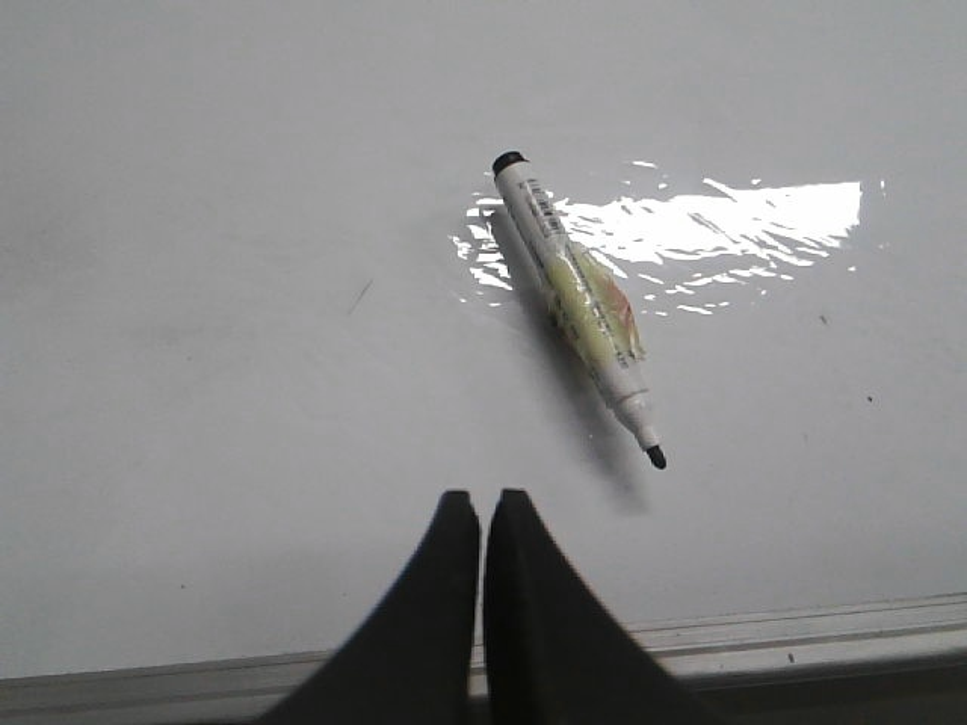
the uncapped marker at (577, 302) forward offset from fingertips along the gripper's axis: 15 centimeters
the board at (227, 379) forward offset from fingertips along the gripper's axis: 16 centimeters
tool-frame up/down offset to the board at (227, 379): 4 centimeters down
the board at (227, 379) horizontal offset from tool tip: 9 centimeters to the left
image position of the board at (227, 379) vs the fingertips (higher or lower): higher
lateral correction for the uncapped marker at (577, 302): right
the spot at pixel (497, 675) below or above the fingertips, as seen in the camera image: below
